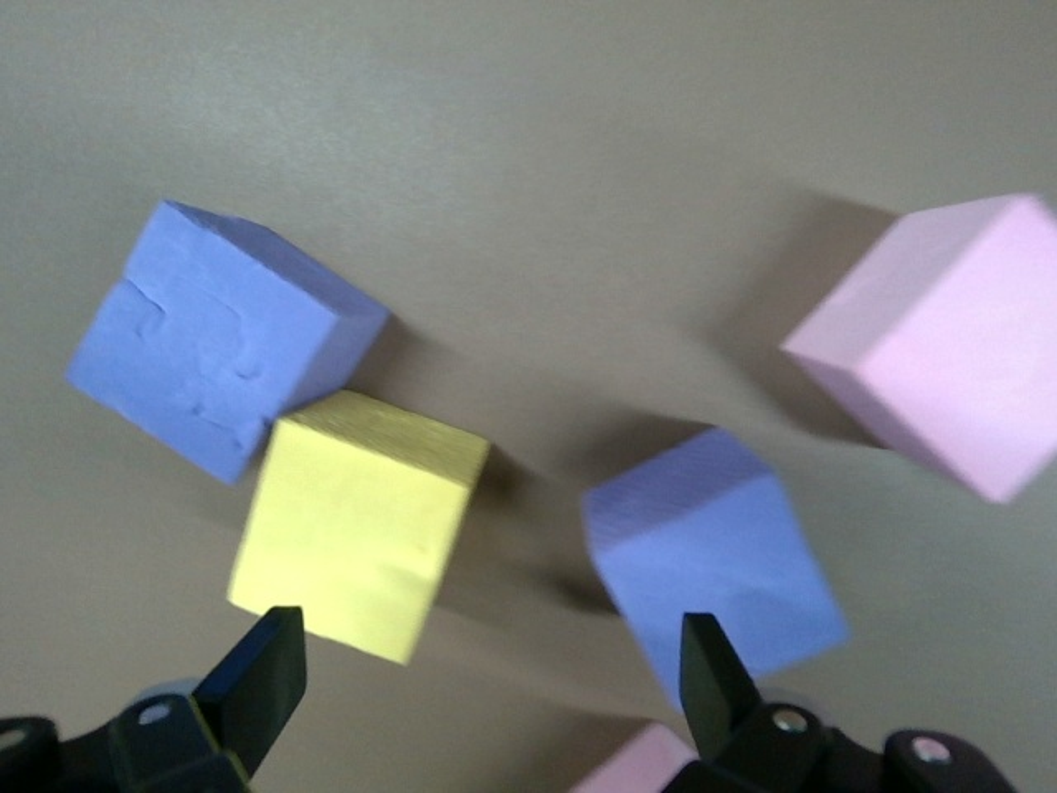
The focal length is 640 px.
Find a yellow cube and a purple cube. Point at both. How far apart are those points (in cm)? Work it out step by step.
Yellow cube: pixel (355, 521), depth: about 19.1 cm
Purple cube: pixel (950, 339), depth: about 17.5 cm
Gap across the image: about 17.6 cm
Depth gap = 19.1 - 17.5 = 1.6 cm
Straight-line distance = sqrt(gap across the image^2 + depth gap^2) = sqrt(17.6^2 + 1.6^2) = 17.7 cm
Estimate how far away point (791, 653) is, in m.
0.195
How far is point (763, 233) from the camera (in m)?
0.230
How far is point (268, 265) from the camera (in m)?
0.184
